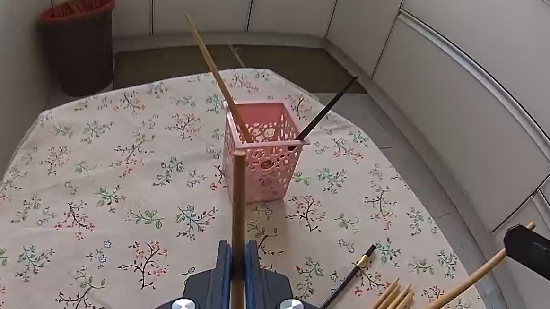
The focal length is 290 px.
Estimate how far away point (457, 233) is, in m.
0.706
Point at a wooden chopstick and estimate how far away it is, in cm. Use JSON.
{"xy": [235, 111], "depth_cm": 31.9}
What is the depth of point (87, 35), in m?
0.716
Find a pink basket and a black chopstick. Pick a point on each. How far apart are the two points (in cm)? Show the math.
Pink basket: at (272, 162), depth ≈ 31.1 cm
Black chopstick: at (364, 258), depth ≈ 32.0 cm
Offset in the image plane ≈ 16.1 cm
Depth offset = 32.0 - 31.1 = 0.9 cm
Total distance = sqrt(offset in the image plane^2 + depth offset^2) = sqrt(16.1^2 + 0.9^2) = 16.1 cm
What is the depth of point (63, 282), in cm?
25.6
